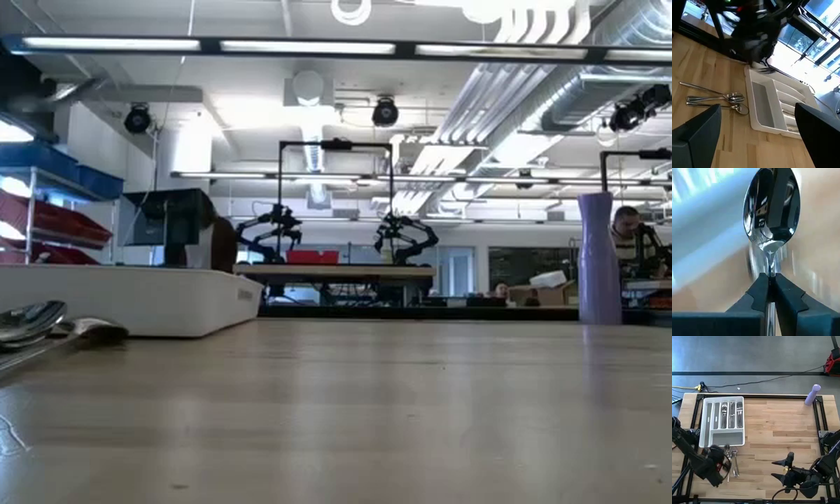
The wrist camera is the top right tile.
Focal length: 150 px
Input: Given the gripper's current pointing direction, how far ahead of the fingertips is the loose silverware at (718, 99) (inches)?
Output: 12.9 inches.
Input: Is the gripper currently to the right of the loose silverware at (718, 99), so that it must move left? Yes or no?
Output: Yes.
